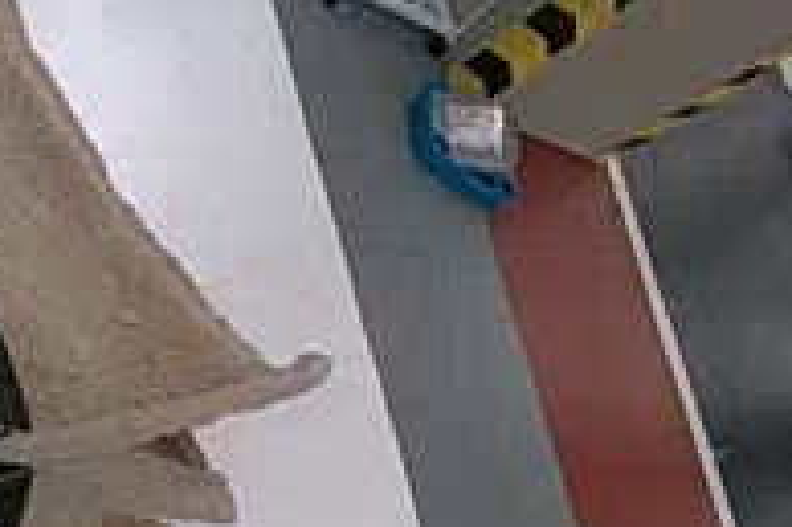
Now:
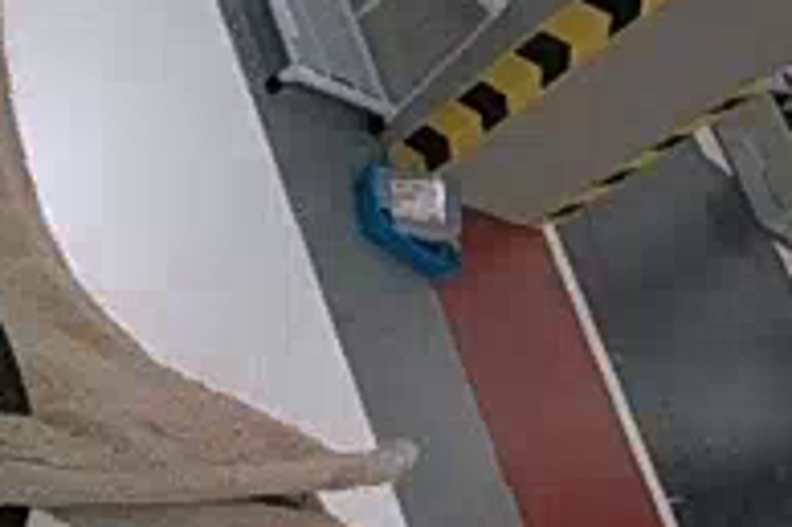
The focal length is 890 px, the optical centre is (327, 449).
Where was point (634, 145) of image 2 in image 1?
[705, 79]
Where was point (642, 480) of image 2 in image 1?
[689, 431]
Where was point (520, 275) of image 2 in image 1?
[577, 210]
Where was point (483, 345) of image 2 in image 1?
[533, 284]
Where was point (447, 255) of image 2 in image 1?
[501, 186]
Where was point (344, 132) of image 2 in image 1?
[403, 52]
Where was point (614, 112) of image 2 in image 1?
[691, 40]
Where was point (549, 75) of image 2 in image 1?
out of view
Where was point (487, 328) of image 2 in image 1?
[539, 267]
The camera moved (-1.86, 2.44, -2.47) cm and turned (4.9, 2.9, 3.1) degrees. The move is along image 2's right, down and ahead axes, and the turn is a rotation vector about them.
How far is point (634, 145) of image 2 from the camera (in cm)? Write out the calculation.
Same point in image 1: (705, 79)
Lens distortion: small
With the camera's turn undone = (705, 79) rotated by (-4.9, -2.9, -3.1) degrees = (625, 154)
Shift in x = 625 − 634 = -9 px, too small to triangulate
Depth ≈ 262.0 cm
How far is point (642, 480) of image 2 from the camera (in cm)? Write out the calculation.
Same point in image 1: (689, 431)
Lens distortion: small
With the camera's turn undone = (689, 431) rotated by (-4.9, -2.9, -3.1) degrees = (638, 489)
Shift in y = 489 − 480 = 9 px, too small to triangulate
Depth ≈ 285.4 cm
